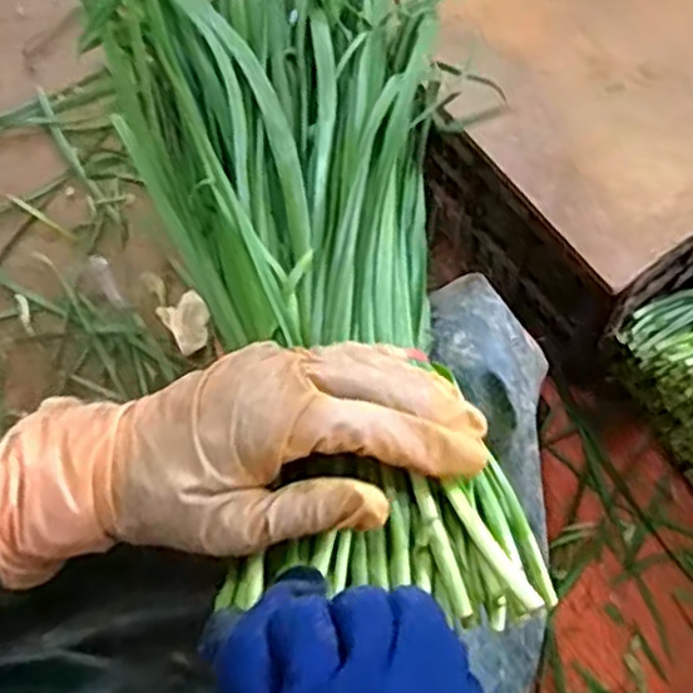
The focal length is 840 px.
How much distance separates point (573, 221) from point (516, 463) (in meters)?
0.254

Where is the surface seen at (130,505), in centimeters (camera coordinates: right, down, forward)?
(-7.7, 5.7, 32.7)

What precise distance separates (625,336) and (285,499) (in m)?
0.538

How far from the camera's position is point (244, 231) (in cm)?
40.0

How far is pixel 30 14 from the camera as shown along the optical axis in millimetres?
1137

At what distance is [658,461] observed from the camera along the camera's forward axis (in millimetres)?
868

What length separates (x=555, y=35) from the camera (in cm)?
70.6

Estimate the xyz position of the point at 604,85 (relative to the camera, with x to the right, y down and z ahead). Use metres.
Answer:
(0.219, -0.222, 0.680)

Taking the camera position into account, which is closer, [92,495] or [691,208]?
[92,495]

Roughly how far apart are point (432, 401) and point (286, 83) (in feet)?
0.659

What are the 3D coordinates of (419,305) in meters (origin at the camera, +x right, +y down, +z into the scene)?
(0.036, -0.021, 0.409)

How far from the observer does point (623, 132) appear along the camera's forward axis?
0.657 m

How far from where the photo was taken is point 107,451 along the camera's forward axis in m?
0.335

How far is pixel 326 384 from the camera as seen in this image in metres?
0.327

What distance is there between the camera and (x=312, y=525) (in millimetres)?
320

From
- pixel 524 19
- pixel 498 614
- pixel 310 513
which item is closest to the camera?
pixel 310 513

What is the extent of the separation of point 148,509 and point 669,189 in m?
0.478

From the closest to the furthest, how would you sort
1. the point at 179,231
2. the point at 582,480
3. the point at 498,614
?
the point at 498,614 → the point at 179,231 → the point at 582,480

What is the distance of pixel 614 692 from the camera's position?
0.760 m

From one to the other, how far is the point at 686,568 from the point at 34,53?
985 millimetres

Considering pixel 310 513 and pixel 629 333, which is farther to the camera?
pixel 629 333

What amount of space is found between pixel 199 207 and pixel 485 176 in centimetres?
39.6
